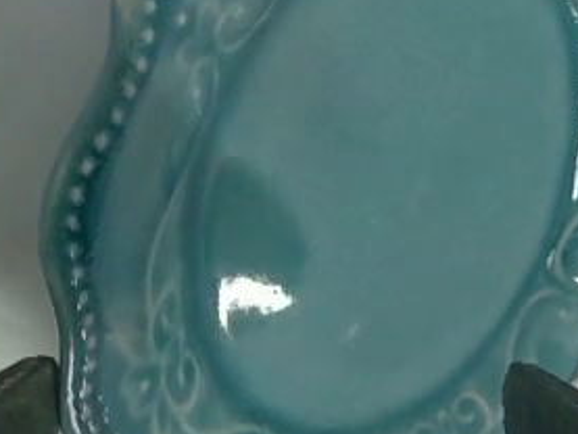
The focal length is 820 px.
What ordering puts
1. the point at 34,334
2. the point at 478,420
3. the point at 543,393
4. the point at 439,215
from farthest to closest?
the point at 478,420
the point at 439,215
the point at 34,334
the point at 543,393

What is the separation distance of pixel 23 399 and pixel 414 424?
0.135 m

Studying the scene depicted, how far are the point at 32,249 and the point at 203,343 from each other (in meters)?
0.042

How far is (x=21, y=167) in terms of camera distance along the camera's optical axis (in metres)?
0.164

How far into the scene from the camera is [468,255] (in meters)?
0.231

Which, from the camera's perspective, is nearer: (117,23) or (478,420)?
(117,23)

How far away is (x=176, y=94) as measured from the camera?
151 millimetres

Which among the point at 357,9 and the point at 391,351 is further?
the point at 391,351

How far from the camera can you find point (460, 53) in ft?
0.673

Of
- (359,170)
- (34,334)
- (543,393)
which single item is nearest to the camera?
(543,393)

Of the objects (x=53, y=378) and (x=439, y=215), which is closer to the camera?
(x=53, y=378)

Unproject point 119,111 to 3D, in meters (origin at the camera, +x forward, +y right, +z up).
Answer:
(0.140, -0.029, 0.018)

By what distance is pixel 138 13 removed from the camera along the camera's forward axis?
13.7 cm

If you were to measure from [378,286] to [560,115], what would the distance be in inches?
2.87

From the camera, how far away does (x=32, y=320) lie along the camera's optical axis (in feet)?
0.576

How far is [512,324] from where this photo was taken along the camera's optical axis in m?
0.249

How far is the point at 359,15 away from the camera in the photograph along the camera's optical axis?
0.602 feet

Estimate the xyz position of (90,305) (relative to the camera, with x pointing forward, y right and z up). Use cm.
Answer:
(14.6, -3.6, -1.6)

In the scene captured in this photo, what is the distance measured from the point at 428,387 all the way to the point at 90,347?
120 mm

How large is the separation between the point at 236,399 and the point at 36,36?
9.1 centimetres

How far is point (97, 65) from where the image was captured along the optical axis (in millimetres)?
166

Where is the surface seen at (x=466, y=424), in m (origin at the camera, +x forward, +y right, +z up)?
(0.241, 0.053, -0.062)
